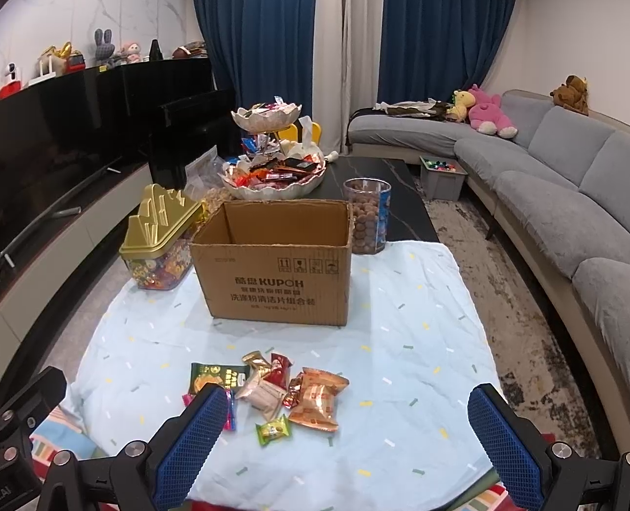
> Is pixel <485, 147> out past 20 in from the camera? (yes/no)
Yes
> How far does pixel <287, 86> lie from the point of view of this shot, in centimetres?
The camera is 242.4 cm from pixel <287, 86>.
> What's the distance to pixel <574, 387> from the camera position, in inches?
Depth: 26.2 in.
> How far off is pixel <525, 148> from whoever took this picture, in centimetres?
Close to 176.5 cm.
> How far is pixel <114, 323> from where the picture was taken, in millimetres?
Approximately 498 mm.
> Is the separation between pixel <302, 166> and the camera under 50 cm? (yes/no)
No
